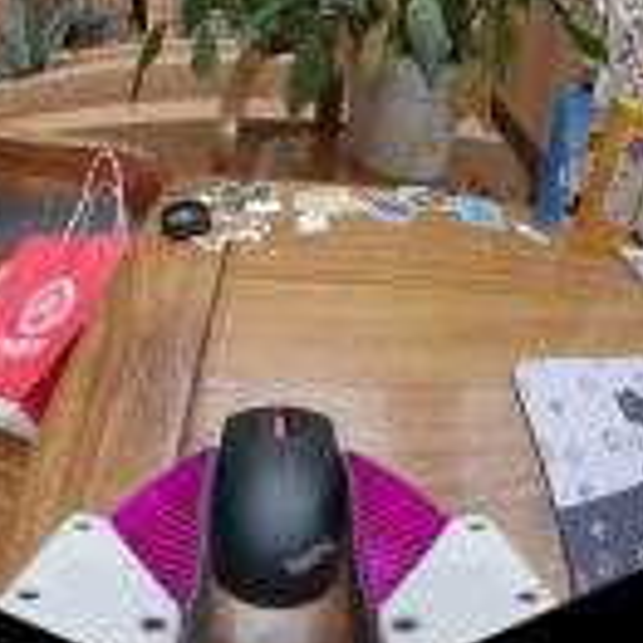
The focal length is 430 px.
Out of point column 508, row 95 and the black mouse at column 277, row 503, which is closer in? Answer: The black mouse at column 277, row 503 is the nearer one.
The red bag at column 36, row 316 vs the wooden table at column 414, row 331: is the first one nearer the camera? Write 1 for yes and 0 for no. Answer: 0
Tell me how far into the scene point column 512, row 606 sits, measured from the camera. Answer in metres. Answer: That's 0.069 metres.
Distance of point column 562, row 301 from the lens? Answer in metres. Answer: About 0.333 metres.
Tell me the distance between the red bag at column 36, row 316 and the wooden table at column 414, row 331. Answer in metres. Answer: It's about 0.425 metres.
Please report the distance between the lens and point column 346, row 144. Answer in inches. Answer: 42.3 inches from the camera.
